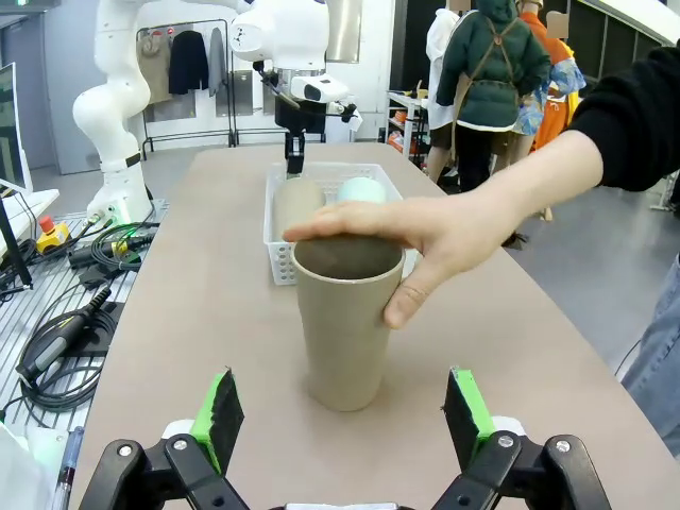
| which farther the upright tan cup at pixel <350, 320> or the point at <529, 358> | The point at <529, 358> |
| which farther the point at <432, 231> or the table at pixel <192, 267> | The table at pixel <192, 267> |
| which farther the point at <35, 70> or the point at <309, 37> | The point at <35, 70> |
| which farther the point at <544, 238> or the point at <630, 215> | The point at <630, 215> |
| viewer distance to the point at <557, 26> | 214.4 centimeters |
| 3D distance between the point at <630, 215> and the point at <544, 238> | 167.2 centimeters |
